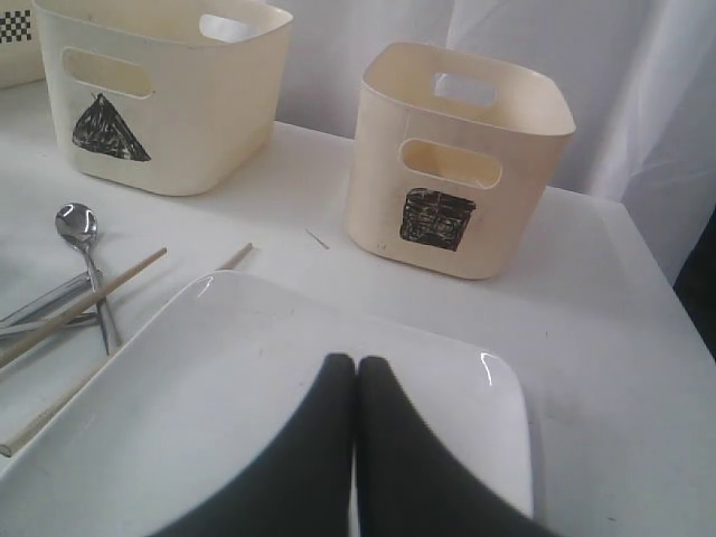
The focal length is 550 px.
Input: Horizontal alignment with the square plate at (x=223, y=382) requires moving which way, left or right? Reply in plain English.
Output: Left.
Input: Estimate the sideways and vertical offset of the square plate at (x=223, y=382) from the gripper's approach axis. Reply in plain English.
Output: It's 0.078 metres left and 0.124 metres down.
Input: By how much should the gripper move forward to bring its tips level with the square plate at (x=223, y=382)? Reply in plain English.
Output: The square plate at (x=223, y=382) is 0.186 metres ahead.
